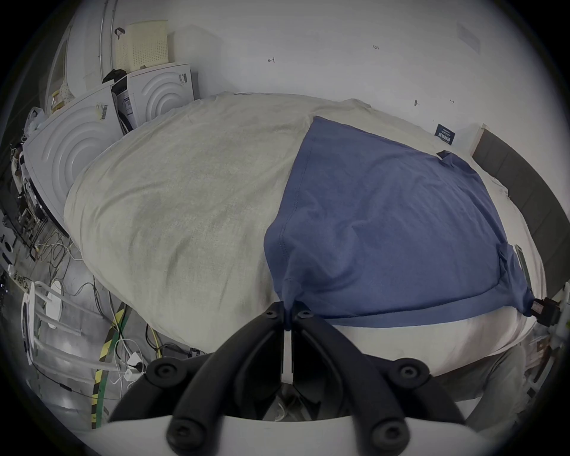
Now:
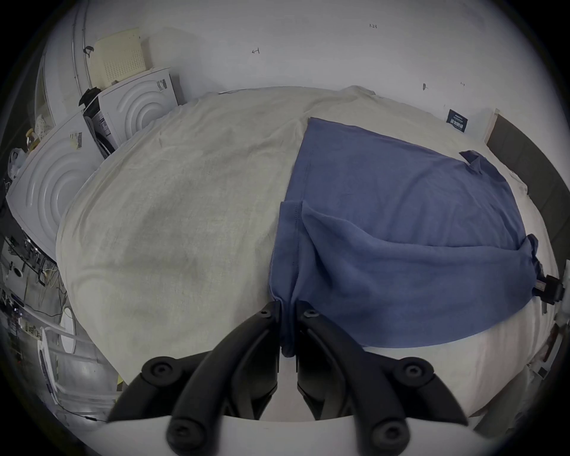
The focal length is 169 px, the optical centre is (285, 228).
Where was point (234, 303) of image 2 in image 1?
[267, 192]
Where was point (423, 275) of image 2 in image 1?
[391, 199]
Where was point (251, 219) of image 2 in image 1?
[277, 159]
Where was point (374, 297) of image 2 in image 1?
[357, 199]
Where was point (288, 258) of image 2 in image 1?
[302, 174]
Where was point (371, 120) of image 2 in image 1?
[362, 123]
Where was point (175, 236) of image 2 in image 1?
[221, 164]
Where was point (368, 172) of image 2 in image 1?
[353, 148]
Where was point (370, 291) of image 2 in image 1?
[354, 195]
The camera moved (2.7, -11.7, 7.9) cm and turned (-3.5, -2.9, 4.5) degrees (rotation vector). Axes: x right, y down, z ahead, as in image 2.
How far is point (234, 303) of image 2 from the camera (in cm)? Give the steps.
In image 1: (267, 192)
Lens distortion: too large to triangulate
Depth by eye ~ 12.6 cm
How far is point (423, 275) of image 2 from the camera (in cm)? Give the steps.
In image 1: (391, 199)
Lens distortion: too large to triangulate
Depth by eye ~ 12.8 cm
